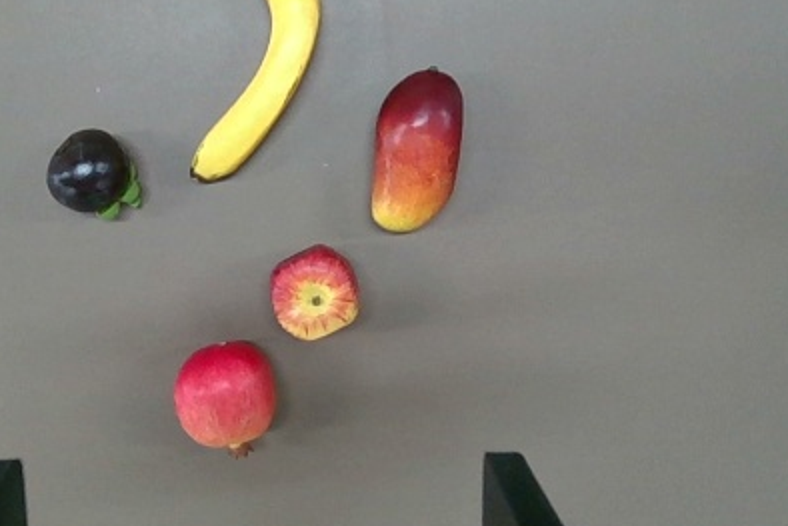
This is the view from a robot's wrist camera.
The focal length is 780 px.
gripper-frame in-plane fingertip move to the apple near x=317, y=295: 0.016 metres right, 0.055 metres down.
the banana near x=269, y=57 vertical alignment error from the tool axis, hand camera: 0.117 metres up.
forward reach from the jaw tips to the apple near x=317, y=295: 0.392 metres.
